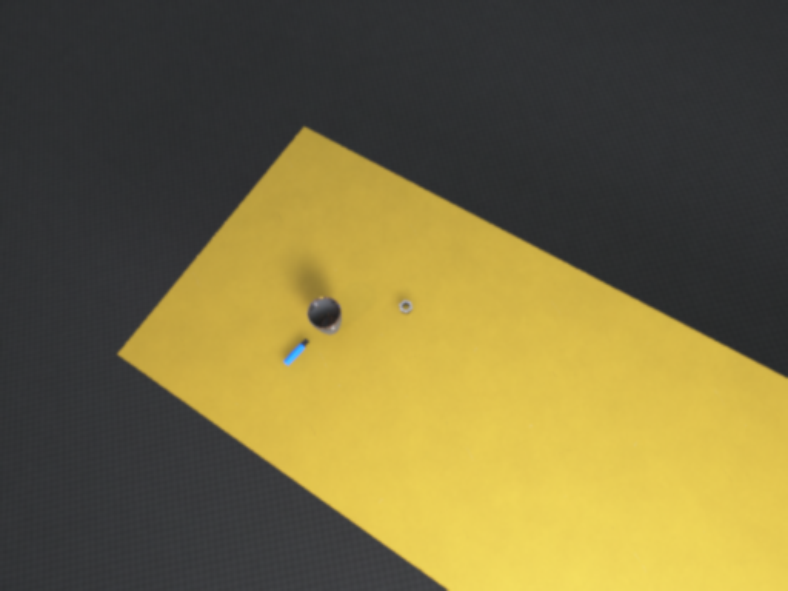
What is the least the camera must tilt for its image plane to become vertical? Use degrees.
68 degrees
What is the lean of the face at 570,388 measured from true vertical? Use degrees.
90 degrees
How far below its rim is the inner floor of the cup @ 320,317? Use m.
0.059 m
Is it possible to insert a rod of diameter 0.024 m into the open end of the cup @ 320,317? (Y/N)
Y
